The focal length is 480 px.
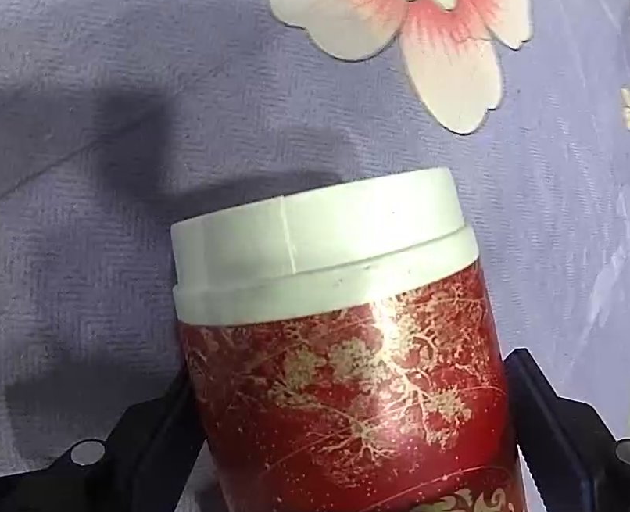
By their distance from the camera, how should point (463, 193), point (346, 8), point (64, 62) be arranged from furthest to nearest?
point (463, 193), point (346, 8), point (64, 62)

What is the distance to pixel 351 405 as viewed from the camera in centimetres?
8.3

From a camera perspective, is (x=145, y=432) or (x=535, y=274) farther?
(x=535, y=274)

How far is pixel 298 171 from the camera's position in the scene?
0.16 meters

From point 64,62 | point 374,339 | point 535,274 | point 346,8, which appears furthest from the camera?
point 535,274

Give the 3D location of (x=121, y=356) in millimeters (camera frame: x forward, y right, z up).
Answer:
(131, -57, -30)

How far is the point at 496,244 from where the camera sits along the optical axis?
21.6cm

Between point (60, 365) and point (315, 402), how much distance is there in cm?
8.1

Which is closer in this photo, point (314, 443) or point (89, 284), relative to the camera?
point (314, 443)

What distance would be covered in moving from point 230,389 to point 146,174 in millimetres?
72

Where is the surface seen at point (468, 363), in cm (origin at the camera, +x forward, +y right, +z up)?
(8.9, 3.0, -2.1)

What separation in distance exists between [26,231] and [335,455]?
0.10 m

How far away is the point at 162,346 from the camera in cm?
13.7

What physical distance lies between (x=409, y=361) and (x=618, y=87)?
34.1 cm

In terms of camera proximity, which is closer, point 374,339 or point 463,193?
point 374,339

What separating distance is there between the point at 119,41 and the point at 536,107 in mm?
212

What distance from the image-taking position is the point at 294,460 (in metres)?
0.08

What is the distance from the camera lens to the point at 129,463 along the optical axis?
3.09 inches

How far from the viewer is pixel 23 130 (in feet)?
0.37

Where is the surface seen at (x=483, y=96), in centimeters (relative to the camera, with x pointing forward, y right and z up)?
(20.9, 7.9, 7.6)

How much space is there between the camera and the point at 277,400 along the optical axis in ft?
0.28

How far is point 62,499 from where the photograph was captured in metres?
0.07

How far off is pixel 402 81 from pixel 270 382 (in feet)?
0.46
